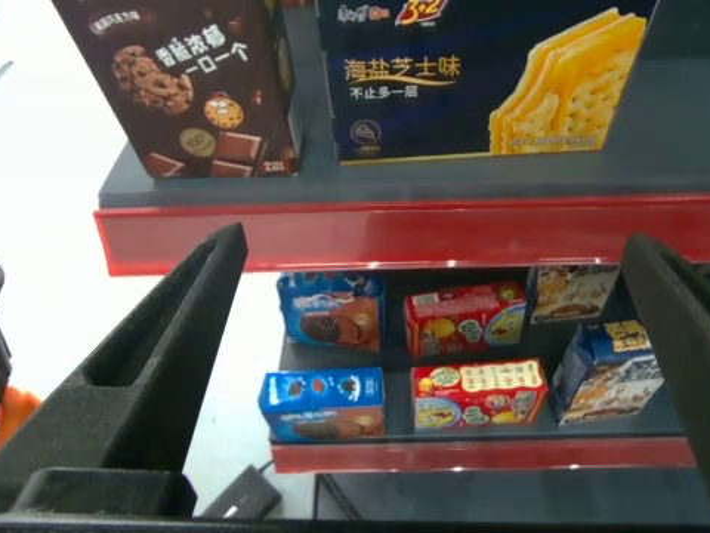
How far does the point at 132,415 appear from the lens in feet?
0.255

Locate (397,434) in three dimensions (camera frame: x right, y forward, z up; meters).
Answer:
(0.050, 0.558, -0.195)

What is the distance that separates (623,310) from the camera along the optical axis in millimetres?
639

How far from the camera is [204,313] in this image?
0.346 ft

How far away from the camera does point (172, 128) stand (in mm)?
257

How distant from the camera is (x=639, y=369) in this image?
18.61 inches

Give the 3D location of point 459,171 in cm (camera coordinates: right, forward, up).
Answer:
(5.9, 27.1, 5.4)

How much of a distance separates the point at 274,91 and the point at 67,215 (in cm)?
166.1

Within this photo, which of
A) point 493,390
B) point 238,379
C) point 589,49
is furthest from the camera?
point 238,379

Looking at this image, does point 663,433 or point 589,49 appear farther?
point 663,433

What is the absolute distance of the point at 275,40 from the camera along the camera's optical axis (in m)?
0.229

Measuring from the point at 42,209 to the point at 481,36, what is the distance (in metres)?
1.805

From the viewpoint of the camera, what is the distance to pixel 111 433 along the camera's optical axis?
0.074m

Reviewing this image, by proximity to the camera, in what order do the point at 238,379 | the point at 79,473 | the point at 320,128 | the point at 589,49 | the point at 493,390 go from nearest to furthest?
the point at 79,473, the point at 589,49, the point at 320,128, the point at 493,390, the point at 238,379

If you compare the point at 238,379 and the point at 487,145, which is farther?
the point at 238,379

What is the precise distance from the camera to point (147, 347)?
0.304ft

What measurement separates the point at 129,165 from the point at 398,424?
40.8cm

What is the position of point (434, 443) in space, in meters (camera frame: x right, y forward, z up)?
(0.093, 0.555, -0.206)

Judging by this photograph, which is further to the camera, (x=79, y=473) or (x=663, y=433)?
(x=663, y=433)

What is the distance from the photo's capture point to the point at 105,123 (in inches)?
76.58

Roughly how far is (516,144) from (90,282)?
147.4cm

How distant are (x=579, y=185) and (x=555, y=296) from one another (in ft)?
1.273
